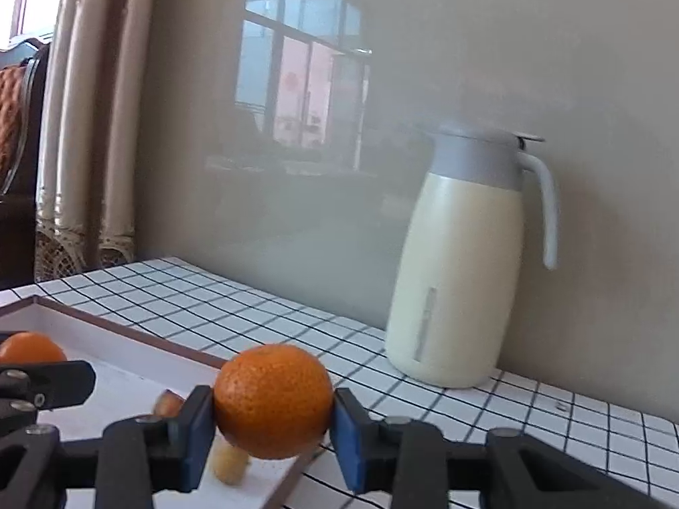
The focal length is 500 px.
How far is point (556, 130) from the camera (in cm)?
49.6
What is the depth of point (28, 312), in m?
0.49
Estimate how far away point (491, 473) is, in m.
0.08
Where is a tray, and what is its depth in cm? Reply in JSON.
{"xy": [134, 364], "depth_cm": 45.6}
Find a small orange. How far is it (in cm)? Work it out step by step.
Pixel: (272, 394)
Edges: (269, 344), (279, 458)
Size in pixels = sqrt((279 - 269)^2 + (458 - 344)^2) = 114 px
Real size: about 3.3 cm
Distance from the camera = focal length * real size / size in pixels = 500 * 3.3 / 114 = 14.5 cm
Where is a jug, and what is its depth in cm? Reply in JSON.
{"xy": [458, 271], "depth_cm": 47.5}
